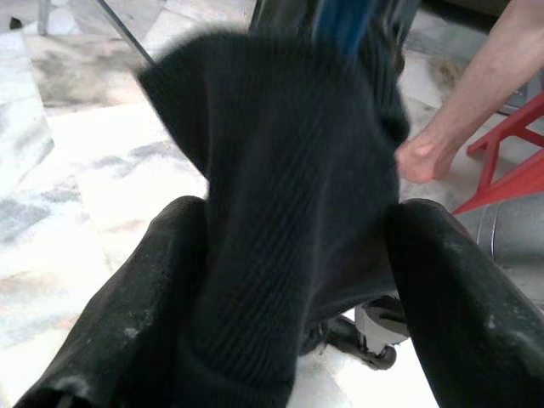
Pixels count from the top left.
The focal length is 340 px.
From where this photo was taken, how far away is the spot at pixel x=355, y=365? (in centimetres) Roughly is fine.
Around 69cm
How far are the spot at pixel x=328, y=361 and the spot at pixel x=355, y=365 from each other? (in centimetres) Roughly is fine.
Around 6cm
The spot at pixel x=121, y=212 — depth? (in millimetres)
Around 826mm
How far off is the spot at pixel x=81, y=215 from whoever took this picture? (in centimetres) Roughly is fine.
Around 81cm
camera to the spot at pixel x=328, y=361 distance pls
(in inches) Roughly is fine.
Around 27in
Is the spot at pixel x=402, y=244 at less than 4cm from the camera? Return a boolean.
False
